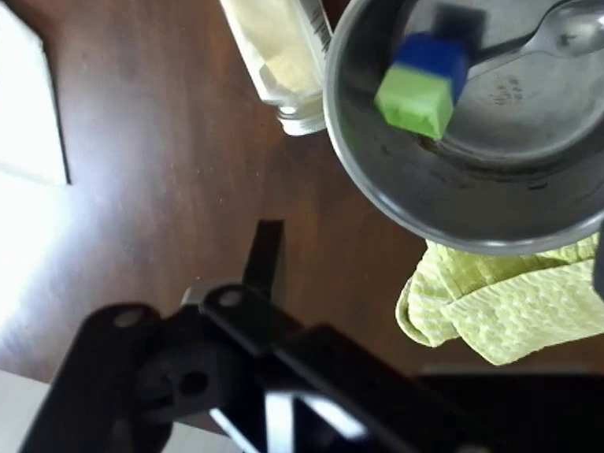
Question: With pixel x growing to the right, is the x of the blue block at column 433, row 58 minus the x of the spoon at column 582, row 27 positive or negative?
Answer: negative

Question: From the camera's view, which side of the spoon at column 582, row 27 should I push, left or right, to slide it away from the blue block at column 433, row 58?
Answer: left

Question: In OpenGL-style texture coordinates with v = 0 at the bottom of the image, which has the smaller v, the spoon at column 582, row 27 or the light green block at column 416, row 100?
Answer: the light green block

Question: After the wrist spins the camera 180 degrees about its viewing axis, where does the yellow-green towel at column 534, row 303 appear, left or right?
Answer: left

